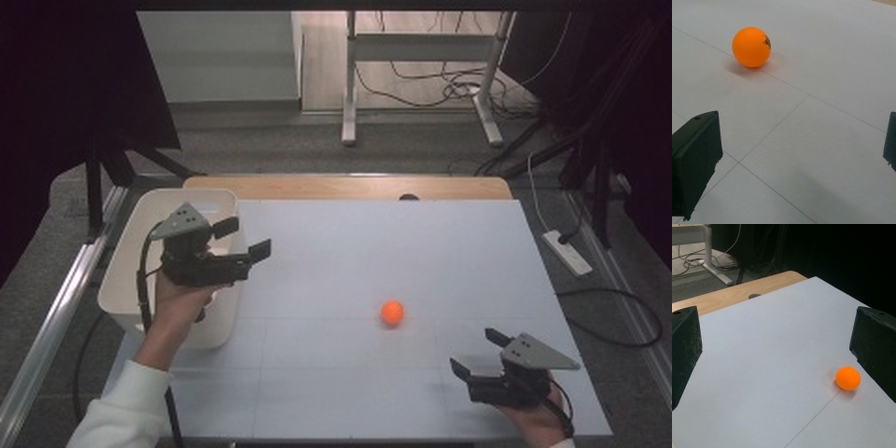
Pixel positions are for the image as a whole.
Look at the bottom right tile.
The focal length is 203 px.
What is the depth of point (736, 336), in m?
0.406
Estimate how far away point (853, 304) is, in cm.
59.8
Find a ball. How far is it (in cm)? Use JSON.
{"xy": [847, 378], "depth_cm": 33.3}
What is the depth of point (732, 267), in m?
2.173
